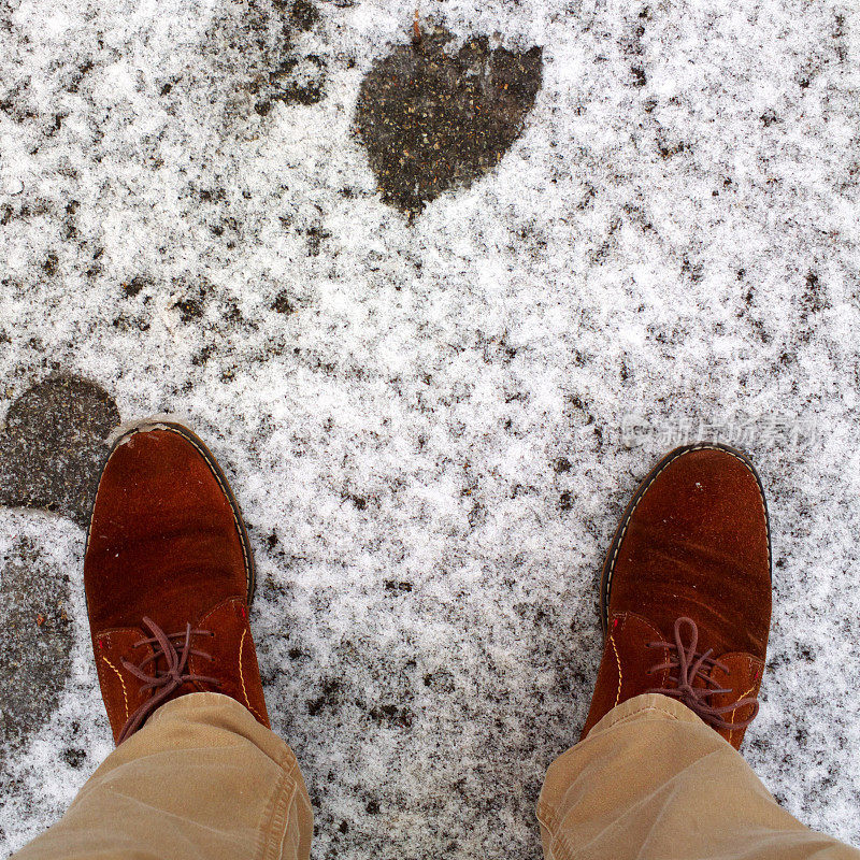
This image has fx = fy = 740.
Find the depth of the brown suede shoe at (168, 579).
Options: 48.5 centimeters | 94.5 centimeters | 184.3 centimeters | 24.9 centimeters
48.5 centimeters
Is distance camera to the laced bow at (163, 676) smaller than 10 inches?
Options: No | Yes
No
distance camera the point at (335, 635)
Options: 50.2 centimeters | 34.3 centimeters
50.2 centimeters
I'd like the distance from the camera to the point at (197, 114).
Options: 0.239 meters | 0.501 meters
0.501 meters
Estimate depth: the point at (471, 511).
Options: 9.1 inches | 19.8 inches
19.8 inches
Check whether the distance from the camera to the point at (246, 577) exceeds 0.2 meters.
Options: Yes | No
Yes
